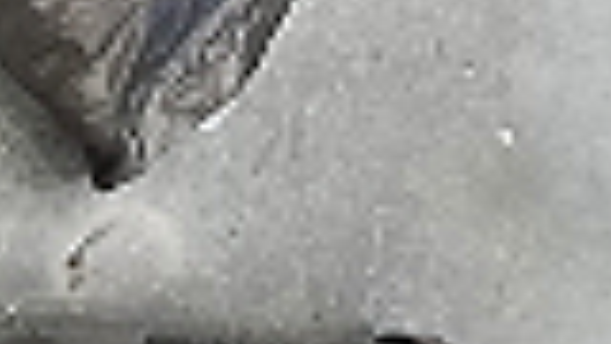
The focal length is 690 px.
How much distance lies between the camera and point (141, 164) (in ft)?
2.01

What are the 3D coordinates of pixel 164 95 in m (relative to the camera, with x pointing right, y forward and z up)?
(-0.126, 0.607, 0.068)

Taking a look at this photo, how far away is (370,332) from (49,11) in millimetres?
621

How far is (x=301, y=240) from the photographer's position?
2.913ft

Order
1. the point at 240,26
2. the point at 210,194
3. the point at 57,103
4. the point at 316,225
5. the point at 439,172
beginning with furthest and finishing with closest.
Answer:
the point at 439,172
the point at 316,225
the point at 210,194
the point at 240,26
the point at 57,103

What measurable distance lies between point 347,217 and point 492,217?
287 millimetres

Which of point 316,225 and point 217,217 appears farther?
point 316,225

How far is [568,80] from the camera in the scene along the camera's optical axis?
124.9cm

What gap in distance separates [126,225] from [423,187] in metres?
0.47

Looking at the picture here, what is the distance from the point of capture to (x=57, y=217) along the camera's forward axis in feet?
2.26

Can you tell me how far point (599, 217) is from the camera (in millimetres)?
1282

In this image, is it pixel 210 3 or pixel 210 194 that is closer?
pixel 210 3

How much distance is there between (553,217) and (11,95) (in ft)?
2.92

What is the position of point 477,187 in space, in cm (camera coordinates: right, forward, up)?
(25.0, 110.0, -2.2)

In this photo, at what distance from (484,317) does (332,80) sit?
43.9cm

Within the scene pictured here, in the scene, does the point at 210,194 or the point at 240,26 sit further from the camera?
the point at 210,194

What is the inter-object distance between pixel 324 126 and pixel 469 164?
281mm

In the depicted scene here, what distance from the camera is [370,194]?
96.7 cm

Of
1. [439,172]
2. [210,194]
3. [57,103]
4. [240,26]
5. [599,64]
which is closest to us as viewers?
[57,103]

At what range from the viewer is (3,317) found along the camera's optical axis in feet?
2.14

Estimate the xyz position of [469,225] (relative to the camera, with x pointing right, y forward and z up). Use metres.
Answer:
(0.236, 1.087, -0.078)

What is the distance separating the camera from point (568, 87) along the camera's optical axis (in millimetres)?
1248

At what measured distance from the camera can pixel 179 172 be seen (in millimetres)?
780
